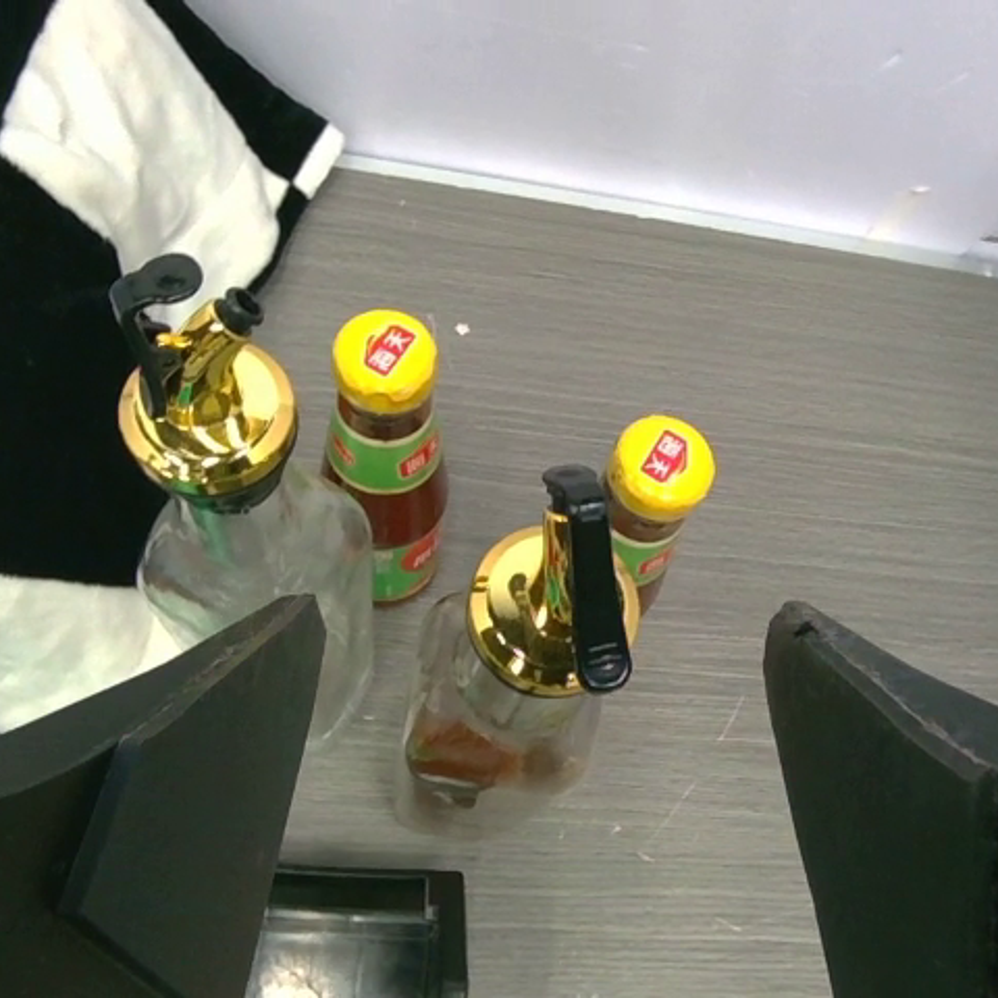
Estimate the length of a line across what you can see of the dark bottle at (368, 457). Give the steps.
True size ≈ 4.2 cm
Endpoints: (324, 461), (440, 453)
Apparent size = √((440 - 324)² + (461 - 453)²) = 116 px
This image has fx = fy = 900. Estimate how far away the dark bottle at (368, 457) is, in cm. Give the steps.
Depth = focal length · true size / apparent size = 900 · 4.2 / 116 = 32.6 cm
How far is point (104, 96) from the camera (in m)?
0.387
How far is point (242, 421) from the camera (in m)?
0.184
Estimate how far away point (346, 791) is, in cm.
40.5
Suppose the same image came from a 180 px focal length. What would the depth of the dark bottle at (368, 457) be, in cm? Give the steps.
Depth = focal length · true size / apparent size = 180 · 4.2 / 116 = 6.5 cm
